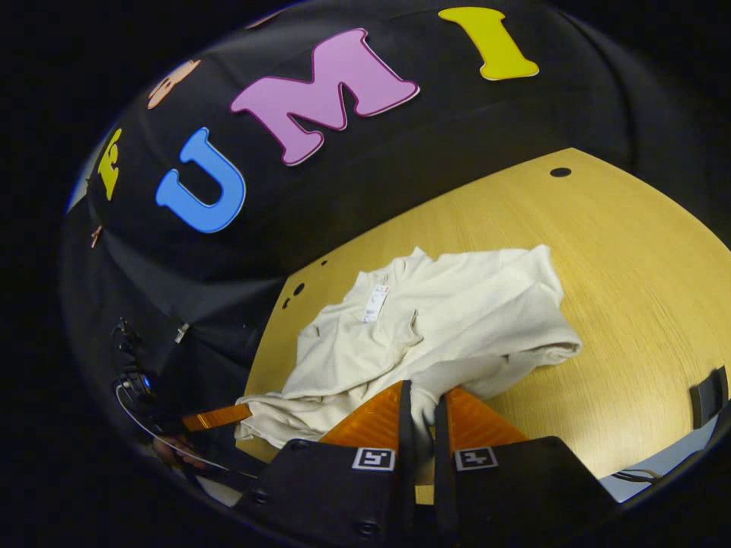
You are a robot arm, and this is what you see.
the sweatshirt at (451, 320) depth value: 33.2cm.
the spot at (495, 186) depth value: 52.6cm.
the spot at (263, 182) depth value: 56.0cm.
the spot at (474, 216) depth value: 49.6cm.
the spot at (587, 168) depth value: 35.2cm.
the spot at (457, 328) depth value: 31.4cm.
